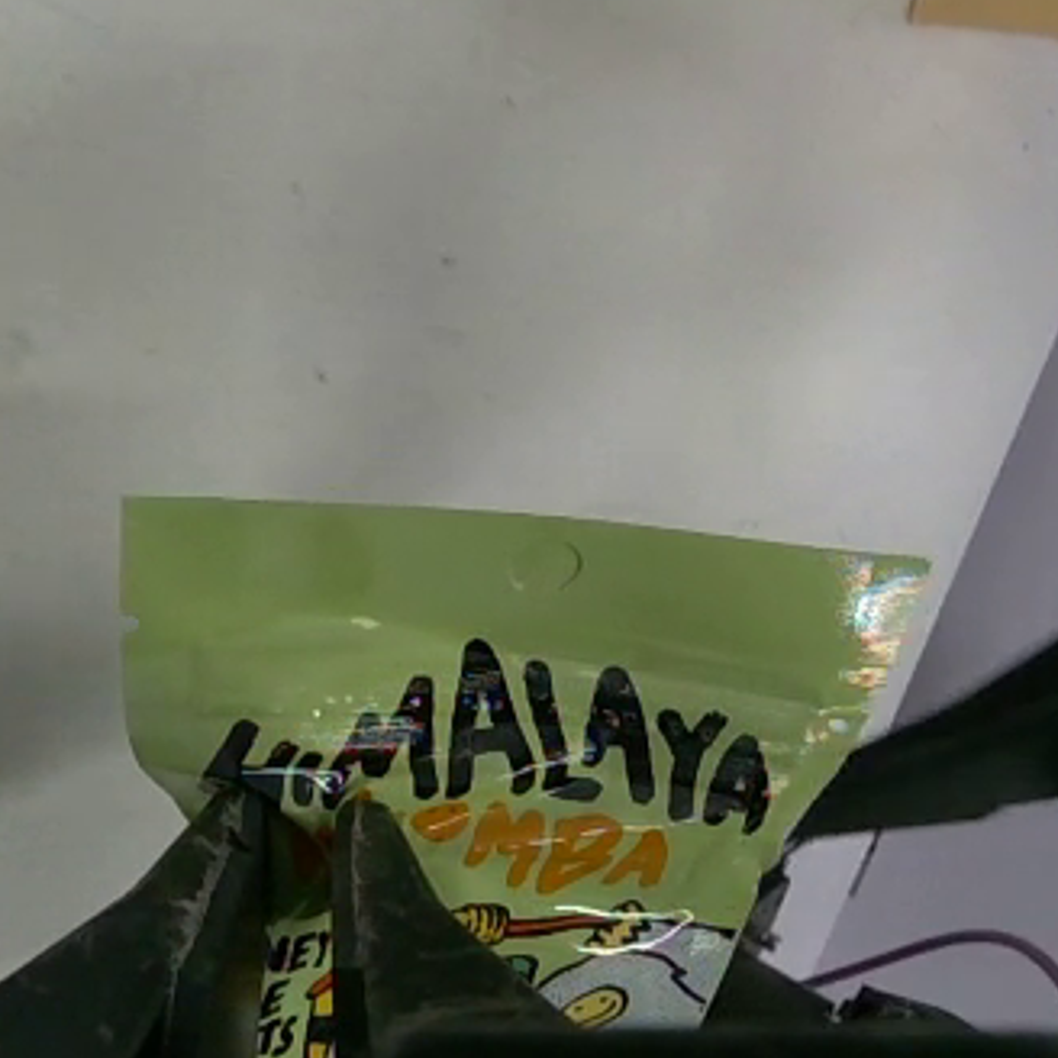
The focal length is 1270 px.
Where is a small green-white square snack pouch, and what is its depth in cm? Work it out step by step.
Pixel: (598, 711)
Edges: (126, 719), (812, 799)
Size in the image = √((812 − 126)² + (799 − 719)²) = 691 px
Actual size ≈ 8.5 cm
Depth = focal length × actual size / size in the image = 1270 × 8.5 / 691 = 15.6 cm
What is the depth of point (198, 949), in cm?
9.6
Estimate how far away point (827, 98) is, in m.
0.34
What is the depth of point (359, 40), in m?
0.20
